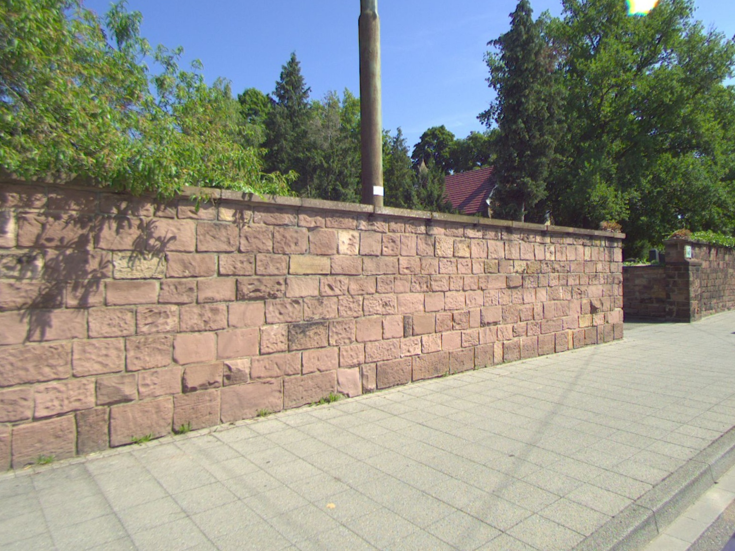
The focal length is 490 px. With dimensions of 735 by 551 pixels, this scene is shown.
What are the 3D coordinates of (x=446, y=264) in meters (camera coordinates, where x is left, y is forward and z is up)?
(-0.99, 6.11, 0.14)

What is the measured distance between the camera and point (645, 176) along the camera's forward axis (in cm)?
2757

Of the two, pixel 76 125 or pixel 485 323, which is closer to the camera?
pixel 76 125

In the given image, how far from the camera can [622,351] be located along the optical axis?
7.67 m

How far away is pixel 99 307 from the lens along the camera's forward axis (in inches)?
144

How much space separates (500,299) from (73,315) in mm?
5099

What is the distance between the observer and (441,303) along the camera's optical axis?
6025 millimetres

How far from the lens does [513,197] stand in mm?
17837

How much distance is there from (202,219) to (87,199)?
0.85 meters

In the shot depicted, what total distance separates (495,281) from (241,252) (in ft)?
12.2

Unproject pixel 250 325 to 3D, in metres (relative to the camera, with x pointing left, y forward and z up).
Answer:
(1.03, 4.40, -0.42)

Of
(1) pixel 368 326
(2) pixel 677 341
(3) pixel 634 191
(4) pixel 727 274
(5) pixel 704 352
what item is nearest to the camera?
(1) pixel 368 326

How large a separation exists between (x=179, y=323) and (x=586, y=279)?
6822mm

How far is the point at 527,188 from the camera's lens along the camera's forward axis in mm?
16910

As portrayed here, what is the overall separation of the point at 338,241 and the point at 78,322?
2.39m

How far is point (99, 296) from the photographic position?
12.0 feet

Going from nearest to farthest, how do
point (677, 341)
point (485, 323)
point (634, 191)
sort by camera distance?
point (485, 323) → point (677, 341) → point (634, 191)

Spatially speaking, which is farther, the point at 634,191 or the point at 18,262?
the point at 634,191

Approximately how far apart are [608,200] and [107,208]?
2572 centimetres

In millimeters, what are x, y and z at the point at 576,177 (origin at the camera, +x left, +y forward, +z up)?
(-11456, 26691, 5156)

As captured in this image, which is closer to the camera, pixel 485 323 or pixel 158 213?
pixel 158 213

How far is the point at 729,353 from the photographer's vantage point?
7.77 metres

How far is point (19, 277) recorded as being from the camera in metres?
3.36
